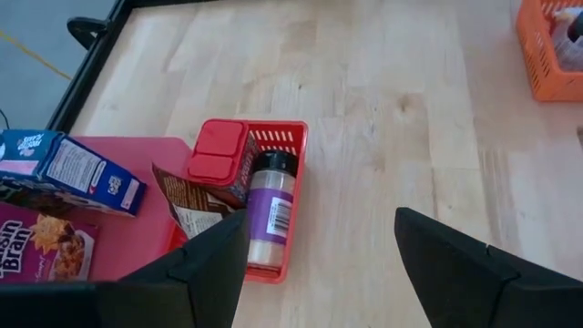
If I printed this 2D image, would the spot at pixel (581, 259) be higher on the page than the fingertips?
No

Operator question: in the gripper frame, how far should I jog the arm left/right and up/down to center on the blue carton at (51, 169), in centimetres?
21.6 centimetres left / 3.0 centimetres down

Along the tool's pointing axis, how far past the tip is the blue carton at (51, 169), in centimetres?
13.4 centimetres

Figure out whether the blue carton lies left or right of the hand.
Left

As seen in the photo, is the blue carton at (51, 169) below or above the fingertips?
Above

